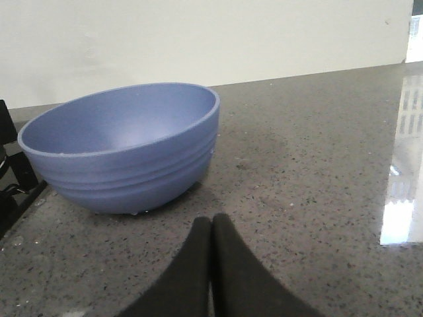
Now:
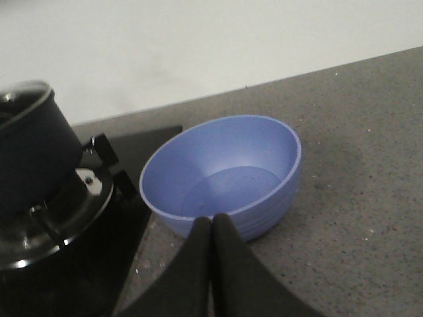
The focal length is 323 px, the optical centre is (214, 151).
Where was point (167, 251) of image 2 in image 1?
[49, 227]
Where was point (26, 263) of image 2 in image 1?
out of view
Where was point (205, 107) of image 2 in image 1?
hidden
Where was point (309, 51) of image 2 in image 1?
[246, 61]
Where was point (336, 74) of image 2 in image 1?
[270, 84]
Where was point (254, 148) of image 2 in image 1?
[175, 122]
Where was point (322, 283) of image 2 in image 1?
hidden
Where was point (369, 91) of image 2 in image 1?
[299, 96]
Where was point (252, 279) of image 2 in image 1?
on the gripper
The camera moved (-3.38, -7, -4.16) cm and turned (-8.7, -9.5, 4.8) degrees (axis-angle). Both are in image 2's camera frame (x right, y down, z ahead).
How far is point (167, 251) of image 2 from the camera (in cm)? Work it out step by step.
Match in image 1: (49, 227)
Lens distortion: small
Without the rotation = (49, 227) rotated by (8.7, 9.5, -4.8) degrees = (119, 184)
Shift in y = 184 - 251 = -67 px
Pixels from centre = 184 - 151 = 33 px
Depth = (focal length × move down - pixels from centre × move ahead) / shift = (323 × (-7) - 33 × (-4.16)) / (-67) = (-2261 - (-137.28)) / (-67) = -2123.72 / (-67) = 31.7 cm
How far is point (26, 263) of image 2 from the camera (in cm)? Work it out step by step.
Match in image 1: out of view, so can't triangulate
Depth by eye ≈ 34.1 cm
